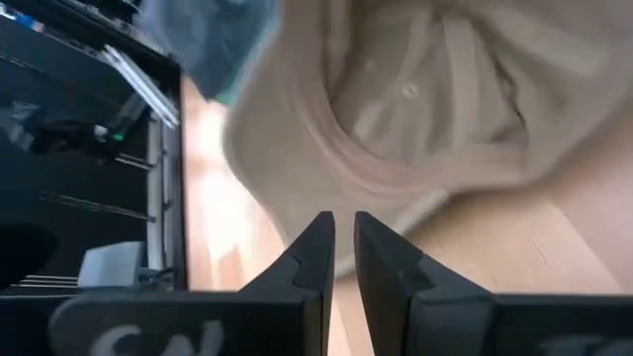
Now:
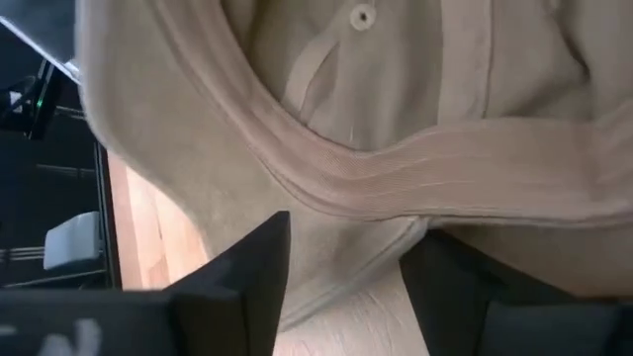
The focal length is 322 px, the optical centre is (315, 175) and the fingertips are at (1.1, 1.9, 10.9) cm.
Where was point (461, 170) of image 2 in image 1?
[461, 168]
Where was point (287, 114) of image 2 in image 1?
[356, 145]
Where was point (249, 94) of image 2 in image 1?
[332, 132]
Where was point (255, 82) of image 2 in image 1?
[336, 125]
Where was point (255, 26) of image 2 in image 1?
[339, 88]
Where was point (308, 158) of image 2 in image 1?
[369, 170]
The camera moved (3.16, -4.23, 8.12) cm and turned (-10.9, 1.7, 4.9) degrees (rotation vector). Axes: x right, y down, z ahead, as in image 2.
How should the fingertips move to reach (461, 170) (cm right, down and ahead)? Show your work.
Match in image 1: (461, 168)
Lens distortion: small
Corrected for the turn = (461, 168) rotated by (10.9, -1.7, -4.9) degrees = (449, 94)
Disparity in y = 94 - 170 = -76 px
Pixels from centre = 94 - 175 = -81 px
Depth = (focal length * move down - pixels from centre * move ahead) / disparity = (322 * (-4.23) - (-81) * 8.12) / (-76) = (-1362.06 - (-657.72)) / (-76) = -704.34 / (-76) = 9.3 cm
Right of the camera = (x - centre x) * depth / focal length = (461 - 315) * 9.3 / 322 = 4.2 cm
Down from the camera = (y - centre y) * depth / focal length = (170 - 175) * 9.3 / 322 = -0.1 cm
From the fingertips = (right, down, depth) - fingertips = (4.2, -0.1, 9.3) - (1.1, 1.9, 10.9) = (3.1, -2.0, -1.6) cm
Between the fingers? no
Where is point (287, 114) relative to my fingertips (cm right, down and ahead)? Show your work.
Match in image 1: (356, 145)
Lens distortion: small
Corrected for the turn = (356, 145) rotated by (10.9, -1.7, -4.9) degrees = (342, 78)
Disparity in x = 342 - 287 = 55 px
Pixels from centre = 342 - 315 = 27 px
Depth = (focal length * move right - pixels from centre * move ahead) / disparity = (322 * 3.16 - 27 * 8.12) / 55 = (1017.52 - 219.24) / 55 = 798.28 / 55 = 14.5 cm
Right of the camera = (x - centre x) * depth / focal length = (287 - 315) * 14.5 / 322 = -1.3 cm
Down from the camera = (y - centre y) * depth / focal length = (114 - 175) * 14.5 / 322 = -2.7 cm
From the fingertips = (right, down, depth) - fingertips = (-1.3, -2.7, 14.5) - (1.1, 1.9, 10.9) = (-2.4, -4.6, 3.6) cm
Between the fingers? no
